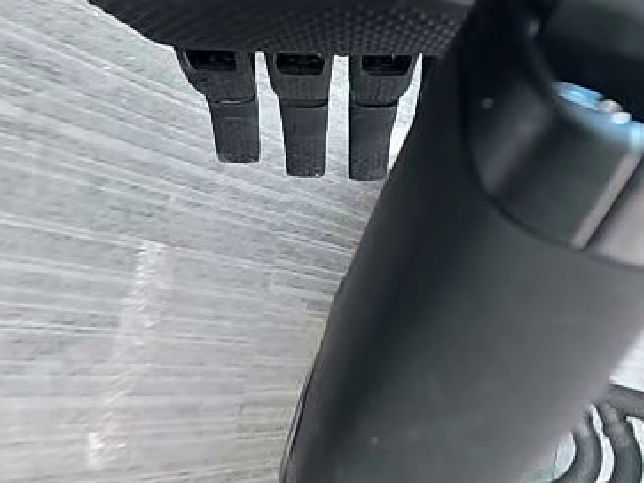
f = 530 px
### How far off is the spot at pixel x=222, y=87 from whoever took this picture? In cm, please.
About 12.4 cm.

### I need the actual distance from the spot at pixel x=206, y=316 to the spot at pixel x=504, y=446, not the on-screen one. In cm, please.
Looks like 73.3 cm.

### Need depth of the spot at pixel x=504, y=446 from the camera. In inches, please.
Estimated at 2.5 in.

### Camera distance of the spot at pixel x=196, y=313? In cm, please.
Roughly 75.8 cm from the viewpoint.

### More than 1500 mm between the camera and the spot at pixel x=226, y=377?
No

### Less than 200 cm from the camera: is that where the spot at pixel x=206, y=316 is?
Yes

